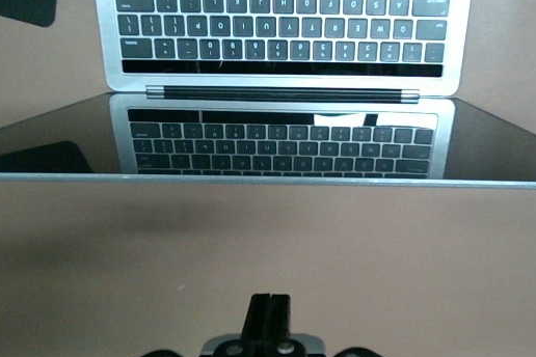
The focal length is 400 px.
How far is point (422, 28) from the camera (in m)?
0.333
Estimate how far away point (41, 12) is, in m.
0.330
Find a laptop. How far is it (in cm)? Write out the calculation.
Location: (277, 43)
Endpoints: (102, 45), (463, 45)
Size in pixels = 463 − 102 = 361 px
Real size ≈ 30.4 cm
Distance = focal length × real size / size in pixels = 400 × 30.4 / 361 = 33.7 cm
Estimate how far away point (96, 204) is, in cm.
38.4
